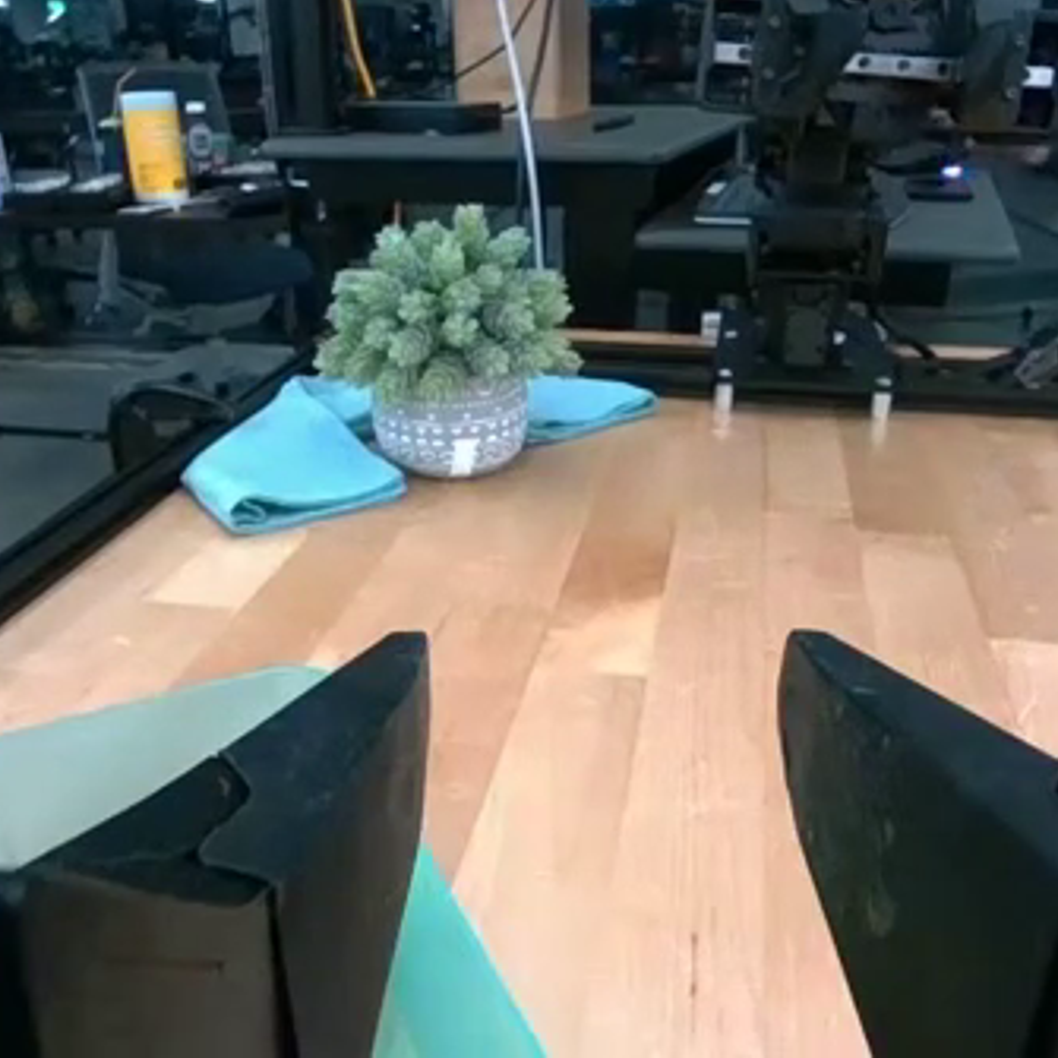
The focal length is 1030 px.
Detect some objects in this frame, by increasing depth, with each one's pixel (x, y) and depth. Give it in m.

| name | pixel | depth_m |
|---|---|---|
| potted green plant | [446, 330] | 0.549 |
| blue cloth | [295, 462] | 0.602 |
| blue cloth | [563, 408] | 0.689 |
| black desk | [607, 184] | 1.026 |
| yellow wipes canister | [153, 140] | 2.098 |
| office chair | [184, 295] | 3.231 |

